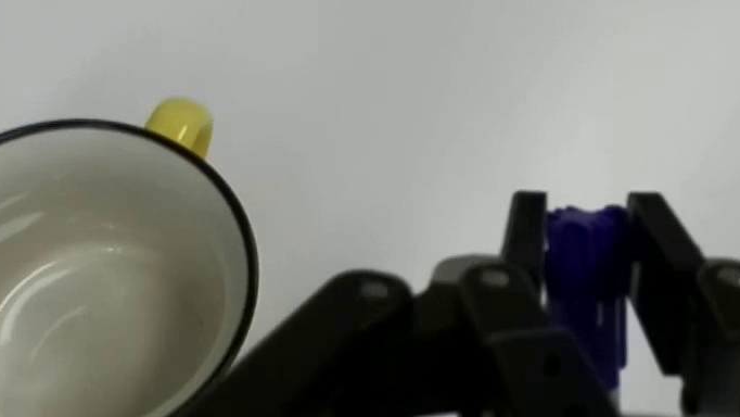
The distance between the lens and the point at 459,148 is 374 mm.
The depth of the point at 479,37 is 404 mm.
The distance from the camera to the point at 602,95 comes out to 405 mm.
From the lens, the point at 514,98 is about 392 mm away.
Along the camera's viewing axis, the point at 177,159 is 254 mm out.
The z-distance from the camera to the point at 142,318 is 304 mm.
The point at 582,40 appears at a camera distance of 417 mm.
